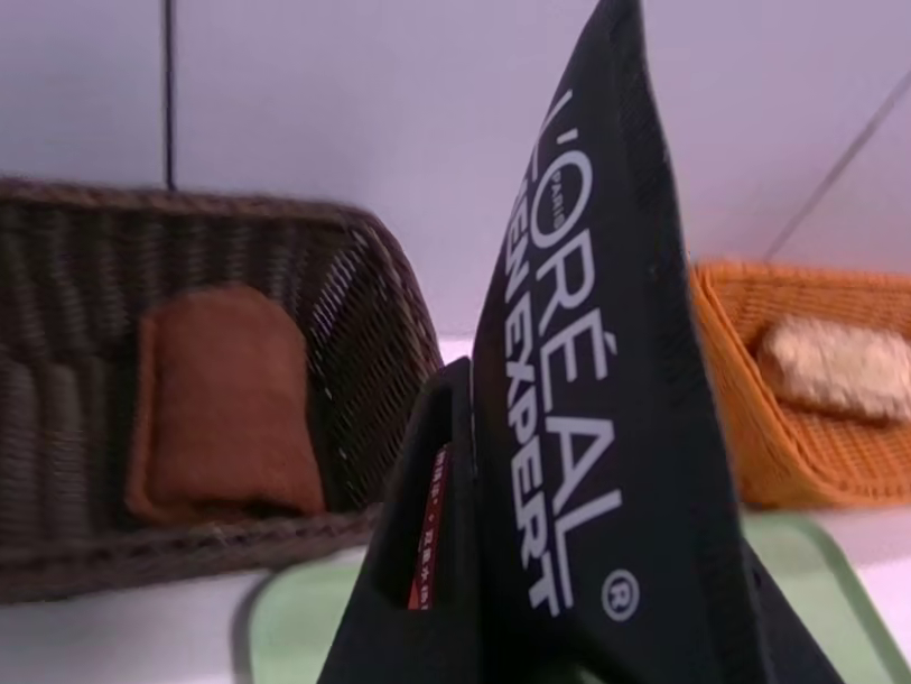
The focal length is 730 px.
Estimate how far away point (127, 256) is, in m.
0.36
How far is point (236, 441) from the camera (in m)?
0.32
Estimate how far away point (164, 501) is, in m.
0.31
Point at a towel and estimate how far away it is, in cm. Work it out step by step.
Pixel: (223, 458)
Edge pixels: (138, 411), (306, 397)
Apparent size = √((306 − 138)² + (411 − 397)²) = 169 px
Actual size ≈ 7.7 cm
Distance from the camera = focal length × actual size / apparent size = 730 × 7.7 / 169 = 33.3 cm
